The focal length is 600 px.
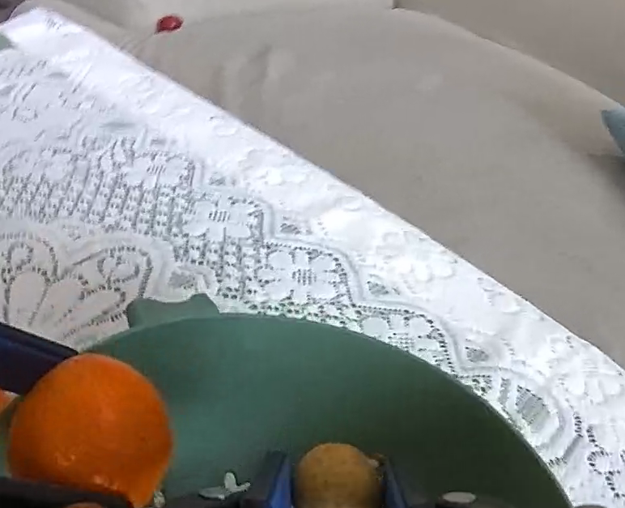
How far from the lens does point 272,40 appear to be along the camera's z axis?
0.725 m

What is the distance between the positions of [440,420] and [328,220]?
0.783ft

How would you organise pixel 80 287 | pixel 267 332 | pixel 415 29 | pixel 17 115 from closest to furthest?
1. pixel 267 332
2. pixel 80 287
3. pixel 17 115
4. pixel 415 29

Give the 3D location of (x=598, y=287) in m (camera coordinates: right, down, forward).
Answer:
(0.232, 0.023, 0.455)

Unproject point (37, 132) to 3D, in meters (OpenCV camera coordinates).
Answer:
(-0.232, -0.108, 0.473)

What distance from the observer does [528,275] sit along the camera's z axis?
445 millimetres

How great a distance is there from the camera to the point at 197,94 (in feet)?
2.011

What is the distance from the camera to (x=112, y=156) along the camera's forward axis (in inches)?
17.94

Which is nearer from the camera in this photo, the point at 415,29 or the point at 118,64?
the point at 118,64

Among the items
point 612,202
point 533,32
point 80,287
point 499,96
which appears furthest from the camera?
point 533,32

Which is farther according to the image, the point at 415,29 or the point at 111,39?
the point at 415,29

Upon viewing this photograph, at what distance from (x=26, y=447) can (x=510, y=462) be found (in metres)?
0.155

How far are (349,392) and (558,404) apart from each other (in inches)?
6.69

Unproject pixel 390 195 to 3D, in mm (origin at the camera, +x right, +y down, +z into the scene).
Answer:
(63, -48, 492)

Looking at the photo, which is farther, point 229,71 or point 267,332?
point 229,71

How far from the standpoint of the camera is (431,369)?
0.700 feet

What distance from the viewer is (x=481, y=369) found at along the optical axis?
0.339m

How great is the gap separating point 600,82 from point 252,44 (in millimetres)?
626

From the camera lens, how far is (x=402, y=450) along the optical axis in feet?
0.726

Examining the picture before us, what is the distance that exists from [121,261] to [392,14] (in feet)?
2.521

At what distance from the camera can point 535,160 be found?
0.581 meters

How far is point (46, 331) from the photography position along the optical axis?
30.2cm

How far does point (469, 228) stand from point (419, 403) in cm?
28.3
